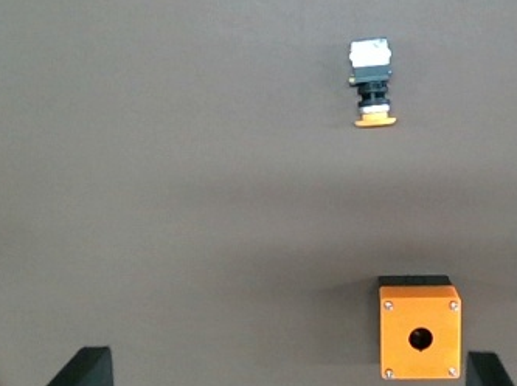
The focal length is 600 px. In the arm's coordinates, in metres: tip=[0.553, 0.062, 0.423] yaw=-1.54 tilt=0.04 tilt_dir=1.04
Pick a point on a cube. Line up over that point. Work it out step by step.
Cube: at (421, 327)
Spot straight below the gripper: (335, 168)
Gap right in the image ≈ 0.078 m
Gap up in the image ≈ -0.139 m
Image right, in the arm's axes = (cos(yaw), sin(yaw)) = (cos(-1.54), sin(-1.54)) = (0.031, -1.000)
Image up, in the arm's axes = (-sin(yaw), cos(yaw)) = (1.000, 0.031)
Move = gap right × image right + gap up × image up = 0.078 × (0.031, -1.000) + (-0.139) × (1.000, 0.031) = (-0.137, -0.082) m
New position = tip + move = (0.553, 0.062) + (-0.137, -0.082) = (0.416, -0.020) m
Length of the move = √((-0.137)² + (-0.082)²) = 0.160 m
Already lined up (within 0.02 m)? 0.160 ≥ 0.02, so no
